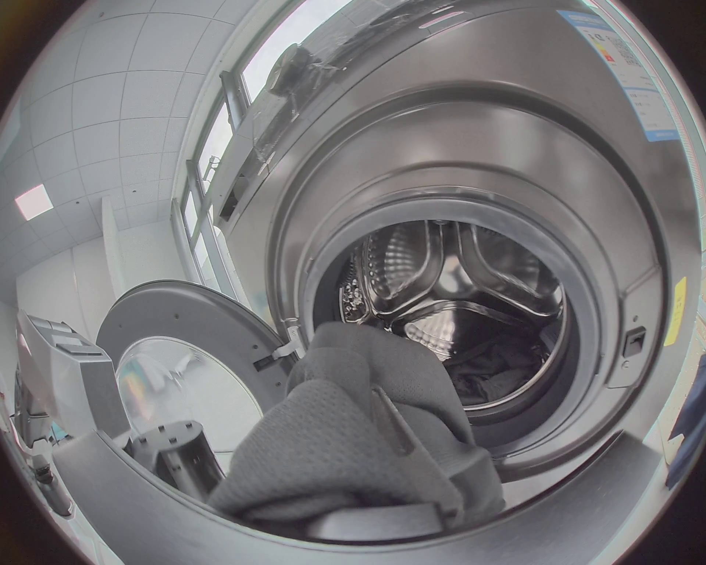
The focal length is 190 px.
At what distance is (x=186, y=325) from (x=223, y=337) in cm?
6.0

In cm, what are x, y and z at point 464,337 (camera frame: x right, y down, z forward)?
(27.0, 13.5, 41.5)

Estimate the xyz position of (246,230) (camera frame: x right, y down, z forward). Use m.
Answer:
(-0.155, -0.074, 0.250)

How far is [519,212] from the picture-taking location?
88 millimetres

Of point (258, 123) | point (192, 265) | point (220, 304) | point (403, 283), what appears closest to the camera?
point (258, 123)

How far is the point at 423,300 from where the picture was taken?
444 millimetres

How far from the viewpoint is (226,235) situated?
0.295 meters

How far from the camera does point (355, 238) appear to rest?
0.160 m

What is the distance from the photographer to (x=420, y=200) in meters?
0.119

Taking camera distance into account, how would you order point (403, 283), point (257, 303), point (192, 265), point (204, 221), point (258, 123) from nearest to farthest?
point (258, 123) < point (257, 303) < point (403, 283) < point (204, 221) < point (192, 265)

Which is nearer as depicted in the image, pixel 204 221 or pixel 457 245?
pixel 457 245

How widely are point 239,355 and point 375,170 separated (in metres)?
0.285

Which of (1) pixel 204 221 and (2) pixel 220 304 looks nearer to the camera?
(2) pixel 220 304

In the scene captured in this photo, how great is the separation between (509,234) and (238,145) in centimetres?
32.2

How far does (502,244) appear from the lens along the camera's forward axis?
318 mm

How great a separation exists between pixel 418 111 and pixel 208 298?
1.053ft

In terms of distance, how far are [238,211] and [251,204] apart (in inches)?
1.68

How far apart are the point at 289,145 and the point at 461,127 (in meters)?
0.151

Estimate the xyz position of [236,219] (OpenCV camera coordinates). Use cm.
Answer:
(-17.8, -9.4, 25.6)

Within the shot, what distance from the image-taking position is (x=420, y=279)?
0.431 metres

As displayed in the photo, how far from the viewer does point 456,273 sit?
1.230 ft

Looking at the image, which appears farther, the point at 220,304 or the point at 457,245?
the point at 457,245

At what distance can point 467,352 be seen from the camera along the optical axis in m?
0.374
